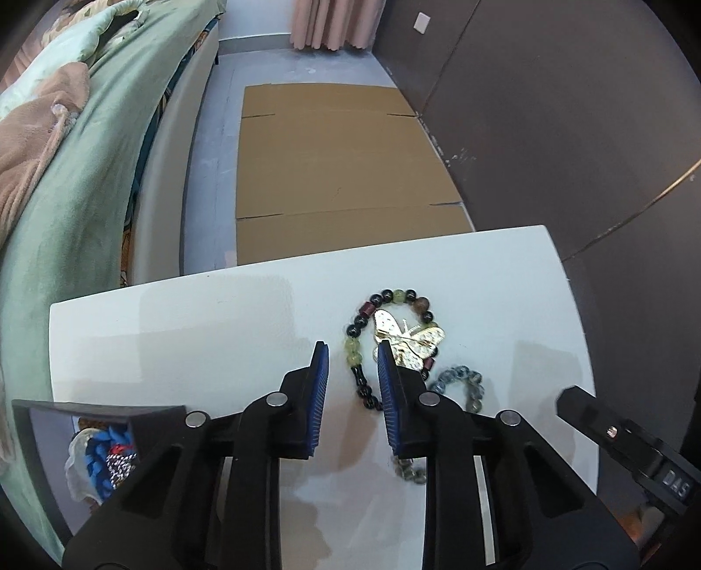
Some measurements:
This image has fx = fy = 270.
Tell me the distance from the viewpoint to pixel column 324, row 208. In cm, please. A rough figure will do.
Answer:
About 71 cm from the camera.
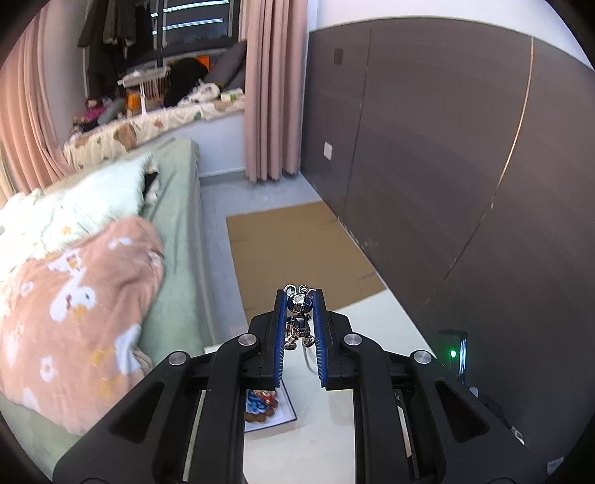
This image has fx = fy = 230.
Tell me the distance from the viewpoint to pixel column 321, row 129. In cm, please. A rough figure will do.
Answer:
About 141 cm from the camera.
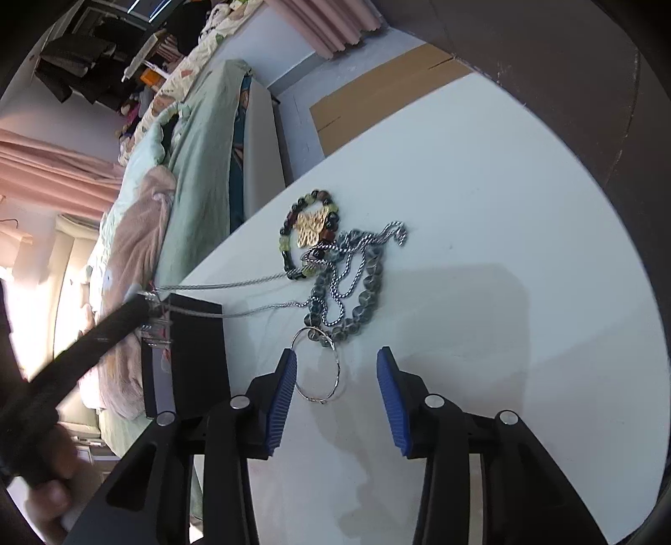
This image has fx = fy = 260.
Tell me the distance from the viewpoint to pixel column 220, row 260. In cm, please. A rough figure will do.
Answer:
About 27 cm from the camera.
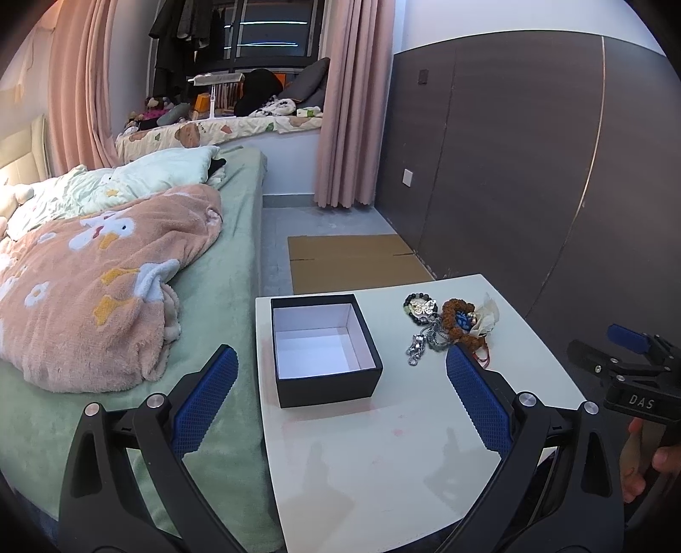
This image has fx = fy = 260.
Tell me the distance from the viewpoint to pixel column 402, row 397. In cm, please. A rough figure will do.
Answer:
About 28 cm from the camera.
